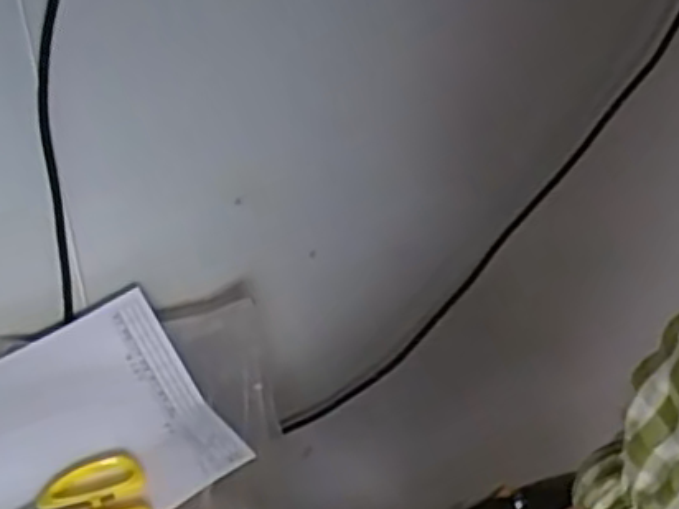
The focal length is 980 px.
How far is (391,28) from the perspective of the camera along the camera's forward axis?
2.780ft

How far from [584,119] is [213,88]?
0.393 metres

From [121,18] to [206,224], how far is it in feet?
0.699

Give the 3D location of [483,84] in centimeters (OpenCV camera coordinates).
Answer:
(13.3, -15.8, 93.5)

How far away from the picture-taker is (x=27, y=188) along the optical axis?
98.4cm

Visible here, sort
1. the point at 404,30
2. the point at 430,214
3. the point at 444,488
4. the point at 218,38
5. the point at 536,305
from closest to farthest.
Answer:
the point at 218,38
the point at 404,30
the point at 430,214
the point at 536,305
the point at 444,488

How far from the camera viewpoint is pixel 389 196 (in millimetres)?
945

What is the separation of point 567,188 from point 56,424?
560 millimetres

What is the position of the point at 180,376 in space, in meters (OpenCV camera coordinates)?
(-0.130, 0.100, 0.795)

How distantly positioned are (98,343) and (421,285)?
34.7 centimetres

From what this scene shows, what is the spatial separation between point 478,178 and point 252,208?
0.782 feet

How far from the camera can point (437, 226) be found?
0.982 m

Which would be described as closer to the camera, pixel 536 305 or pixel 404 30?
pixel 404 30

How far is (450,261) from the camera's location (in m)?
1.000

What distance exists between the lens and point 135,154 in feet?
2.628

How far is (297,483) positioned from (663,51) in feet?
1.918

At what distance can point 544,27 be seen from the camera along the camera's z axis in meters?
0.932

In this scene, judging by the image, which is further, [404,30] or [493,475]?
[493,475]

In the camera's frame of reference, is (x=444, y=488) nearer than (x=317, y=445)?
No

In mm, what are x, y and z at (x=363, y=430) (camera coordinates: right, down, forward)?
(25, 191, 1065)

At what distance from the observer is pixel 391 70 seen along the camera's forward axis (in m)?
0.873

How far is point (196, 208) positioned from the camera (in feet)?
2.798

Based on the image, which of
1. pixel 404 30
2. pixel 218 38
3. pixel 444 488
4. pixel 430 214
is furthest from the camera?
pixel 444 488
